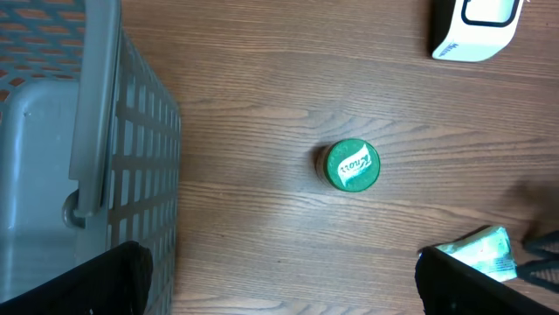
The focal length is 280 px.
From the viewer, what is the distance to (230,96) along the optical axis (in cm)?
42.4

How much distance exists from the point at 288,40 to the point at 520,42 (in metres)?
0.364

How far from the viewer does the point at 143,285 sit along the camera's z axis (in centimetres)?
9.7

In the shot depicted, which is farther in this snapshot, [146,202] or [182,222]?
[182,222]

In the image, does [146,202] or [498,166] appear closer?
[146,202]

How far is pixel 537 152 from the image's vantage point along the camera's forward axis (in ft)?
1.428

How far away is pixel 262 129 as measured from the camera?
42.4 cm

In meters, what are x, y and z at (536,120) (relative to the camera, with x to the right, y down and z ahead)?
(0.399, -0.059, 0.437)

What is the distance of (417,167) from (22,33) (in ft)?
1.625

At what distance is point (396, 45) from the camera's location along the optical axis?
0.435m

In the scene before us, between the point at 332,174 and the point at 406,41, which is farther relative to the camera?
the point at 406,41

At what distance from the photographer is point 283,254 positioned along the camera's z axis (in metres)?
0.418

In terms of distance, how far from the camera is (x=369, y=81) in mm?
432

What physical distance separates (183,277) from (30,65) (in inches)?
13.16

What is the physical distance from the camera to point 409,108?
0.432 metres

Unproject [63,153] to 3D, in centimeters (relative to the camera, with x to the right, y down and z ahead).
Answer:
(-30.3, -0.6, 39.2)

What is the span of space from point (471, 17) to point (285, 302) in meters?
0.469

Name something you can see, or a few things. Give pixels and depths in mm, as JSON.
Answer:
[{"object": "grey basket", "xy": [106, 175], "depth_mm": 161}]
